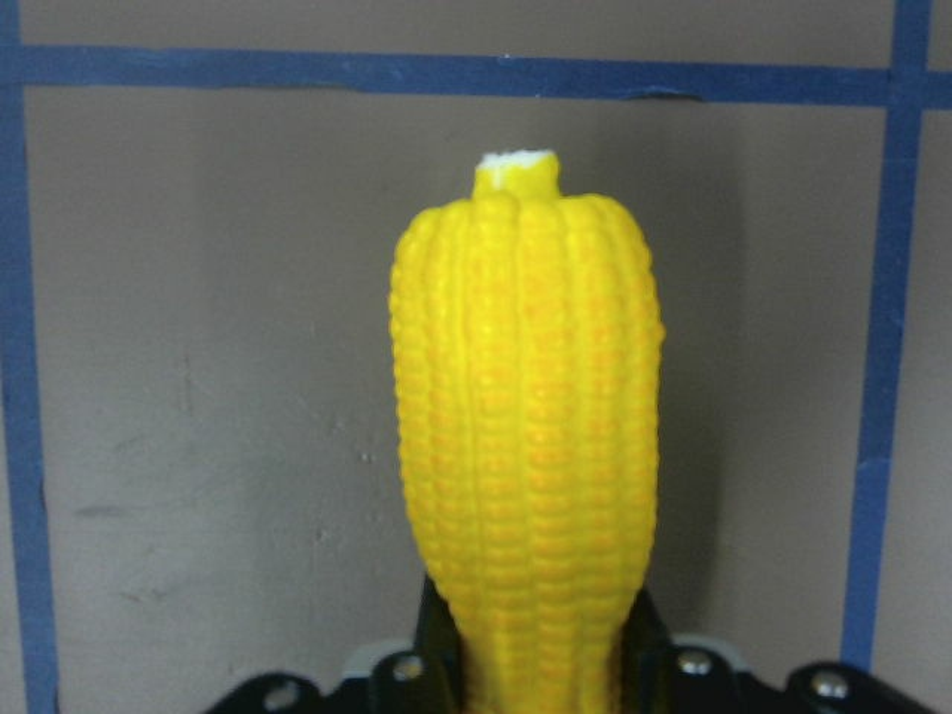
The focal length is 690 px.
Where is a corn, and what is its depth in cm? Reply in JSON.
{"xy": [527, 330], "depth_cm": 12.2}
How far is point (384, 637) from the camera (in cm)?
19.9
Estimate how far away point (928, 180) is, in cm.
18.5
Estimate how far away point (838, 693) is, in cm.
10.1
